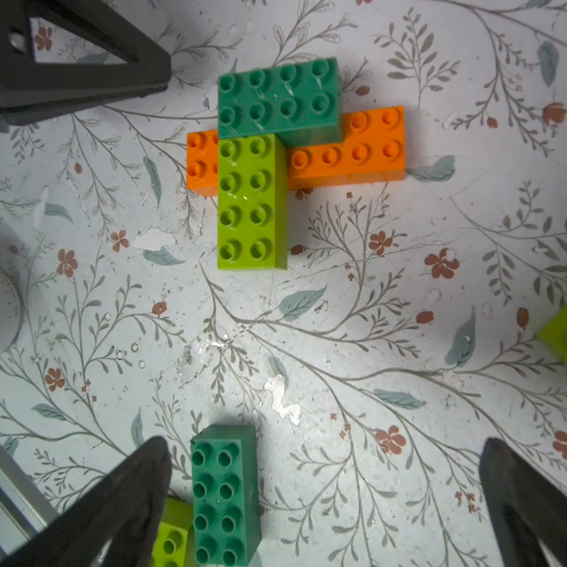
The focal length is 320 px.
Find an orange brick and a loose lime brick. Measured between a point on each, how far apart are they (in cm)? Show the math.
Orange brick: at (349, 146), depth ≈ 17.1 cm
Loose lime brick: at (170, 535), depth ≈ 18.2 cm
Gap in the image plane ≈ 22.8 cm
Depth gap = 18.2 − 17.1 = 1.1 cm
Total distance = √(gap in the image plane² + depth gap²) = √(22.8² + 1.1²) = 22.8 cm
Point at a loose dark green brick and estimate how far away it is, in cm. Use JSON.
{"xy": [224, 496], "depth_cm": 17.4}
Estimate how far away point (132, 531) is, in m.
0.082
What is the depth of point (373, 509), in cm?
18.0
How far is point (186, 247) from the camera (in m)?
0.211
